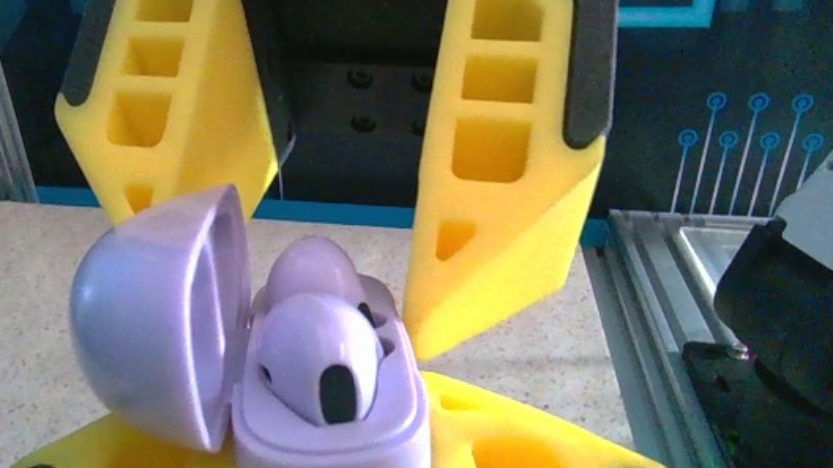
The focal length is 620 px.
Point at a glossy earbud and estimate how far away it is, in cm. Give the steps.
Position in the image: (319, 350)
Edges: (308, 422), (329, 296)
Apparent size = sqrt((329 - 308)^2 + (422 - 296)^2) = 128 px
Real size: about 1.2 cm
Distance from the camera = focal length * real size / apparent size = 620 * 1.2 / 128 = 5.8 cm
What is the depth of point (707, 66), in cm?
57.3
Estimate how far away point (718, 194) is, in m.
0.62
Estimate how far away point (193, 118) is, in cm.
9.9
